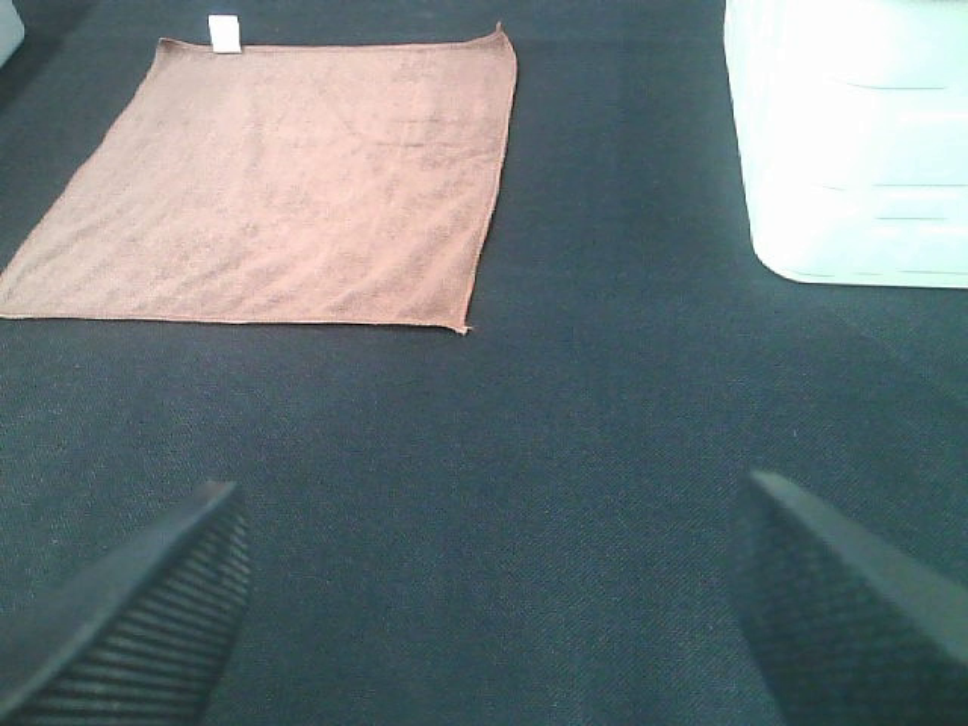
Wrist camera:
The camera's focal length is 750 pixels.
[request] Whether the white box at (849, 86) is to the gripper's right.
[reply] yep
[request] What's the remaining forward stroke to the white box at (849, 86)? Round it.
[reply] ~11 inches
